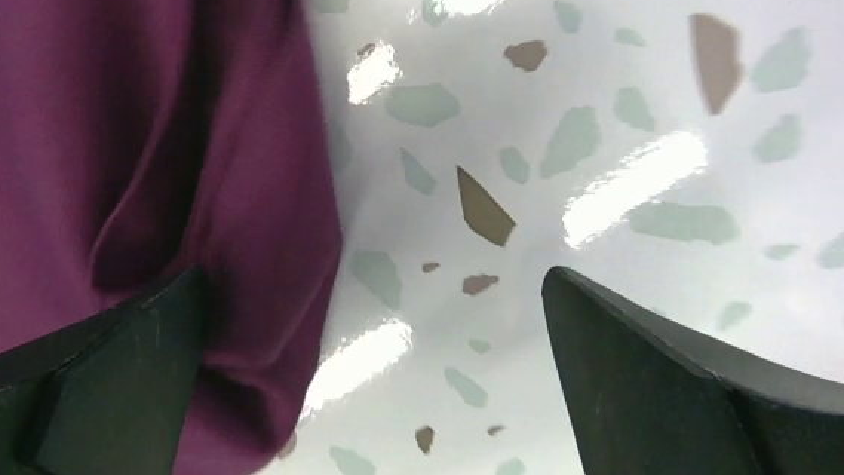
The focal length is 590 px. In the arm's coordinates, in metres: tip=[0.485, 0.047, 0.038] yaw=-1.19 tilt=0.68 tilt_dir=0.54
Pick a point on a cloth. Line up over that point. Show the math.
Cloth: pixel (110, 120)
Where the gripper would land: (388, 252)
Offset right in the image ≈ -0.076 m
Offset up in the image ≈ 0.040 m
Image right, in the arm's axes = (cos(yaw), sin(yaw)) = (cos(-1.19), sin(-1.19)) = (0.372, -0.928)
Image up, in the arm's axes = (-sin(yaw), cos(yaw)) = (0.928, 0.372)
Move = offset right · image right + offset up · image up = -0.076 · (0.372, -0.928) + 0.040 · (0.928, 0.372) = (0.009, 0.085) m
Goal = tip + move = (0.485, 0.047) + (0.009, 0.085) = (0.494, 0.132) m
Distance to move = √(0.009² + 0.085²) = 0.085 m
Lined up before the move (within 0.02 m)? 0.085 ≥ 0.02, so no
